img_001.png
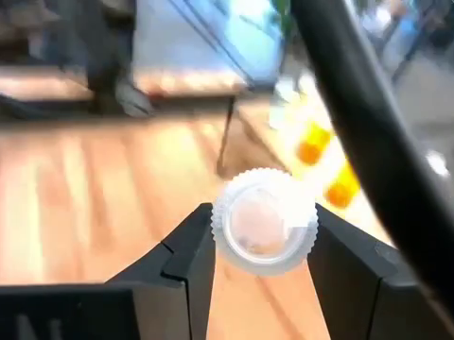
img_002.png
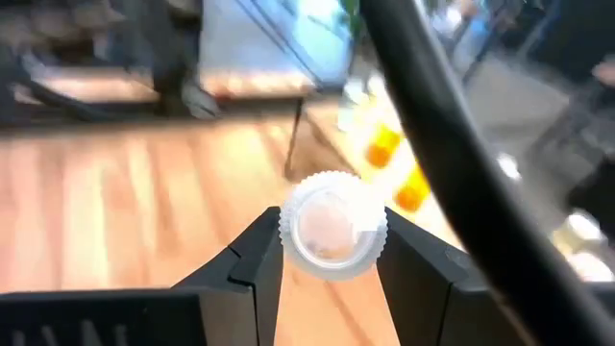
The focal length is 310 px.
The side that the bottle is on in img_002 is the right.
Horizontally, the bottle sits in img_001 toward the right.
